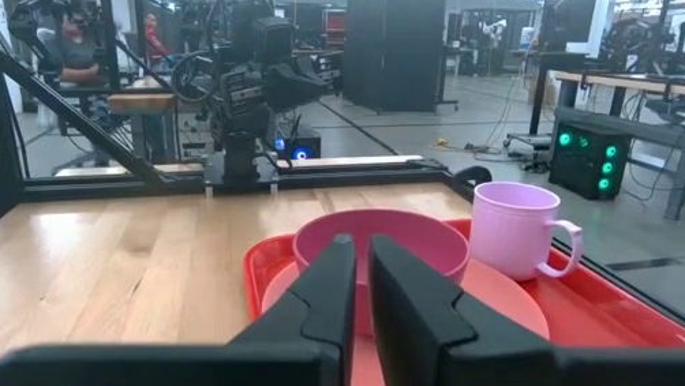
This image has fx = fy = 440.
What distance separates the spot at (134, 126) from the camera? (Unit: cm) 206.9 centimeters.
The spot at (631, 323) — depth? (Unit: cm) 42.3 centimeters.
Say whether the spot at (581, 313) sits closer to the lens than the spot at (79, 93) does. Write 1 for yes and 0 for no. 1
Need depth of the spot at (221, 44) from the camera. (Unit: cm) 64.5 centimeters.
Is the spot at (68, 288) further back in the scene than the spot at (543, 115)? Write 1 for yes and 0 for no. 0
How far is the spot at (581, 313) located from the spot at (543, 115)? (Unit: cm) 483.6 centimeters.
